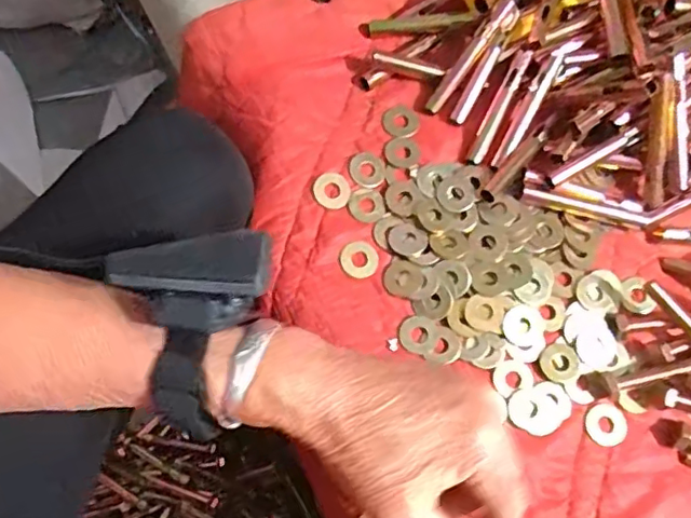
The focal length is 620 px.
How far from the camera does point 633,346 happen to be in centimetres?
39.5

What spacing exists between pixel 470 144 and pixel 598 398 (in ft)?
0.610

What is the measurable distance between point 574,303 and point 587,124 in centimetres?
11.8

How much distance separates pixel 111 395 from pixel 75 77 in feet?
2.588

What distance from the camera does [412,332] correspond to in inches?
15.30

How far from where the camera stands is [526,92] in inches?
17.10

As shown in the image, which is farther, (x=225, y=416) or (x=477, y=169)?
(x=477, y=169)

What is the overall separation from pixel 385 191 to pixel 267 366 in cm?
18.1

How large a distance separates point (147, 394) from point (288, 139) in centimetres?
20.7

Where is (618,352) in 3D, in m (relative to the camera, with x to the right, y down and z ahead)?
(0.170, 0.059, 0.393)

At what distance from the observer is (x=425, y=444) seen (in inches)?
10.33

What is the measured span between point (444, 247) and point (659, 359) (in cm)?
14.9

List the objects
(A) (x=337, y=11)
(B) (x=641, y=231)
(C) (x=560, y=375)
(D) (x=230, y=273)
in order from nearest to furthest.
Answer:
1. (D) (x=230, y=273)
2. (C) (x=560, y=375)
3. (B) (x=641, y=231)
4. (A) (x=337, y=11)

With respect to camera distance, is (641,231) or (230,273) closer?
(230,273)

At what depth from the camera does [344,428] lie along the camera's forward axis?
0.868ft

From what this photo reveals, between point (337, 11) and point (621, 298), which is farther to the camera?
point (337, 11)

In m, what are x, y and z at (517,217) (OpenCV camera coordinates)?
(0.112, -0.027, 0.413)

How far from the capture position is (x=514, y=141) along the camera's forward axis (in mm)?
430

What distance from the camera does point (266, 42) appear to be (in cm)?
44.7

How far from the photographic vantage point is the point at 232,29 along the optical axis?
44.9cm

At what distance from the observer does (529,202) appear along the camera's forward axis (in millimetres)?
417

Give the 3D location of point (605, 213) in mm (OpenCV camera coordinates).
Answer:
(169, -29, 416)

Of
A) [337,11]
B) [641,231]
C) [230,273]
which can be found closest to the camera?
[230,273]
